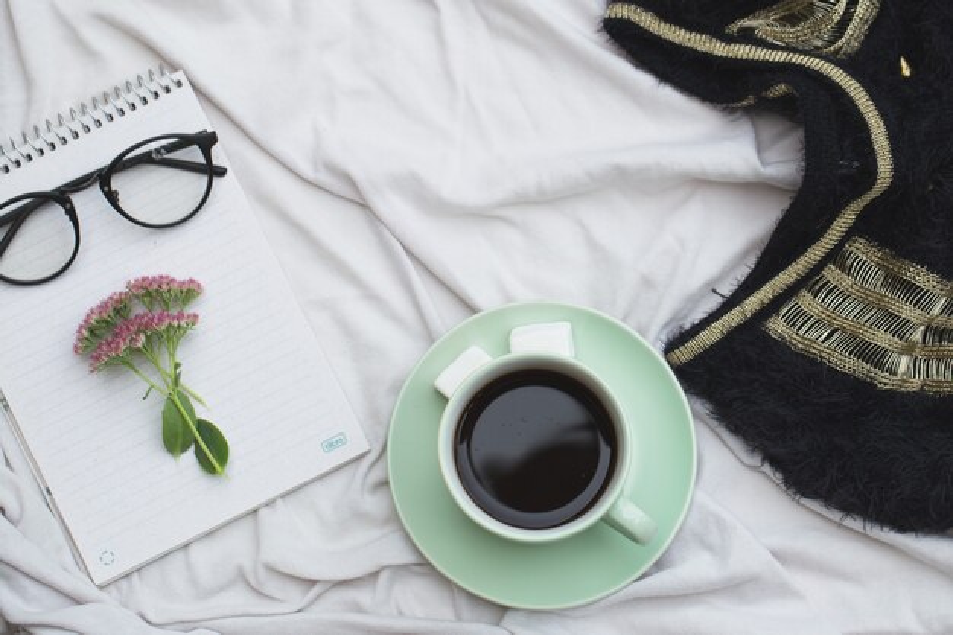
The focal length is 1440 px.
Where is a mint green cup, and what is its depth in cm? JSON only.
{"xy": [567, 366], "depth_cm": 66.6}
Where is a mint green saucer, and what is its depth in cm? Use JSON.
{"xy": [579, 552], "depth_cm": 69.9}
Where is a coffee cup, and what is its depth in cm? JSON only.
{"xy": [536, 442], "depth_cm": 68.9}
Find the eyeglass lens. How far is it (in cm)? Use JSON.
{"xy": [162, 183], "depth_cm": 74.4}
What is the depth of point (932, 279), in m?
0.711
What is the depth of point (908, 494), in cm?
70.6
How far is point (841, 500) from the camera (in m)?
0.712
